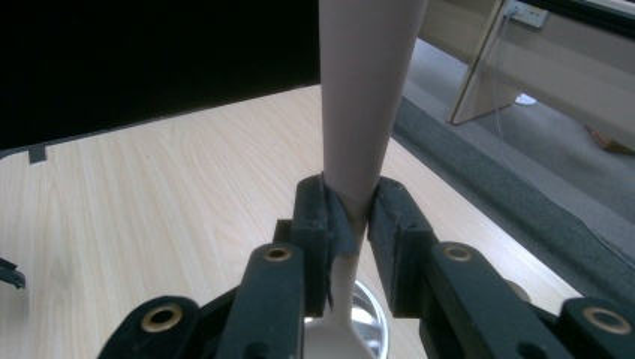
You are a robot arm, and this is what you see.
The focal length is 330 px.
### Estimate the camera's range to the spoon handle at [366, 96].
7.1 centimeters

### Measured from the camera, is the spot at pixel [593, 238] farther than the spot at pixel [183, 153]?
yes

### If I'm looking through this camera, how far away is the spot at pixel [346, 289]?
12.1 centimeters

